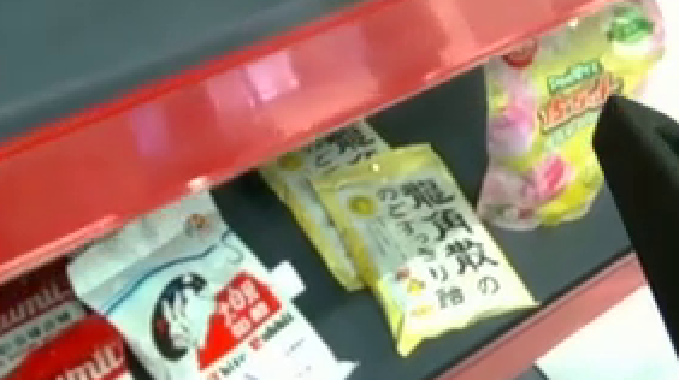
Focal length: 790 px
### For my depth test, please say which of the point at (285, 49) and the point at (521, 152) is the farther object.
point at (521, 152)

### nearer the camera? the point at (523, 10) or the point at (511, 306)
point at (523, 10)

### Is it the point at (475, 265) or the point at (111, 152) that's farther from the camera?
point at (475, 265)

### Tell me if the point at (1, 248) is nearer to the camera than 40cm. (Y/N)
Y

### Find the distance between the point at (285, 49) and the point at (511, 306). Answer in centimeters. Round it. Just the number.
47

### What is the distance between the point at (111, 152) and the point at (1, 248), measured point to point? Answer in centimeters. Round it. Just the number.
4

### Distance between the point at (523, 10) and the point at (521, 152) please
Answer in centimeters. Round it. Just the number.
37

